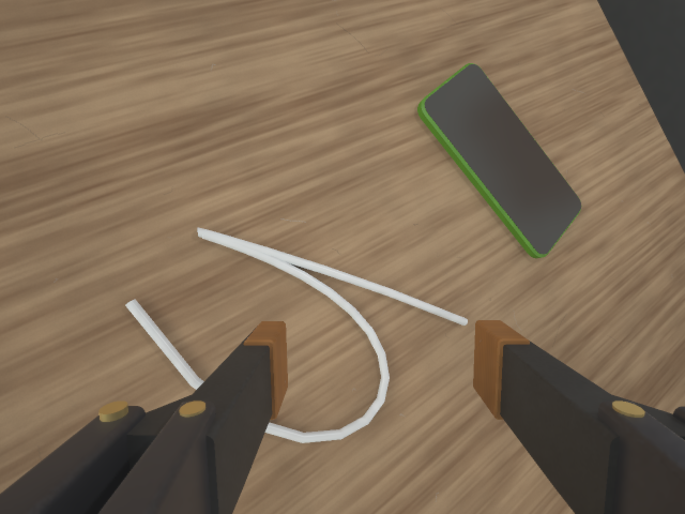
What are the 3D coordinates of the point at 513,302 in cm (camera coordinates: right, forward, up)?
(12.7, 25.2, -3.4)

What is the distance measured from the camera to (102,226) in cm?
17.6

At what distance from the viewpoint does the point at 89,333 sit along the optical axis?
0.547ft

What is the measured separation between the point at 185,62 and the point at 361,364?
20.9cm

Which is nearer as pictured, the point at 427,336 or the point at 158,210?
the point at 158,210

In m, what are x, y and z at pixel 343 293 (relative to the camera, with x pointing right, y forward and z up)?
(0.000, 0.211, -0.023)

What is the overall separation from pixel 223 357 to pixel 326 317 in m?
0.062

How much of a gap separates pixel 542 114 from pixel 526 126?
25 mm

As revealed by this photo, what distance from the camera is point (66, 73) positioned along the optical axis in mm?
181

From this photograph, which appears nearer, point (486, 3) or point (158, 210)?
point (158, 210)

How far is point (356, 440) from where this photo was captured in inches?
7.88

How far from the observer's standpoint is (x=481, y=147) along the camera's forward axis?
25.4cm

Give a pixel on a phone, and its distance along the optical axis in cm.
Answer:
[501, 159], 25.9 cm

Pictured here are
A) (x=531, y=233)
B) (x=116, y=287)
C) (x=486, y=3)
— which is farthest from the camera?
(x=486, y=3)

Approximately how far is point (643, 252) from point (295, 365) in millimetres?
326

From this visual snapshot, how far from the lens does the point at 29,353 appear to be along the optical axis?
6.24 inches

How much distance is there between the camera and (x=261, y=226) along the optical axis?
20.2cm

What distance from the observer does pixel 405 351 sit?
0.717 ft
